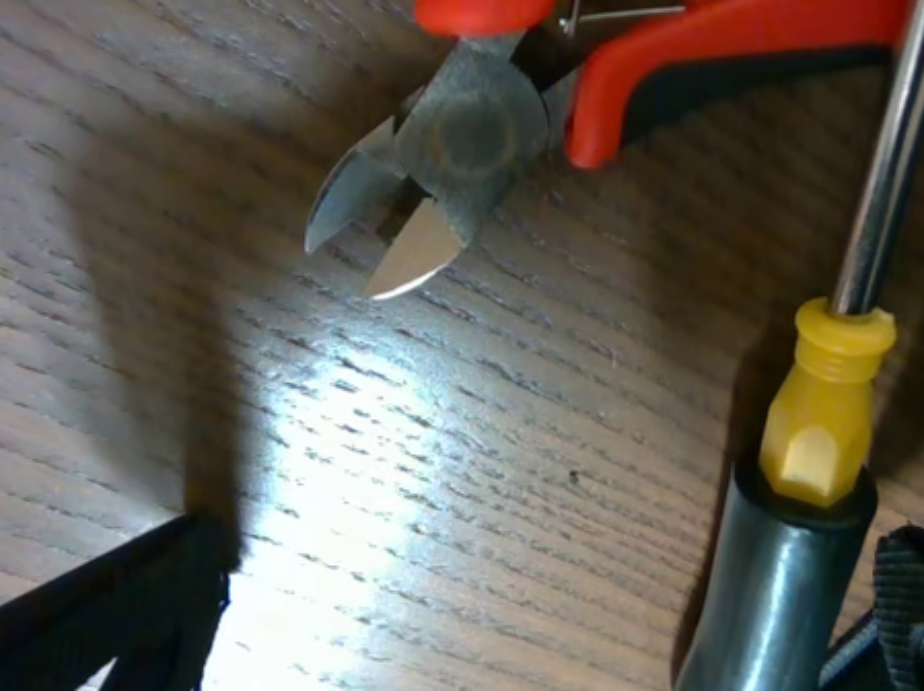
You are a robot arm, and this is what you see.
Shift the hand to face the screwdriver at (818, 463): how much over and up or down?
a: 3cm left; 2cm up
b: 3cm right; 2cm down
c: 3cm left; 2cm down
d: 3cm right; 2cm up
=> d
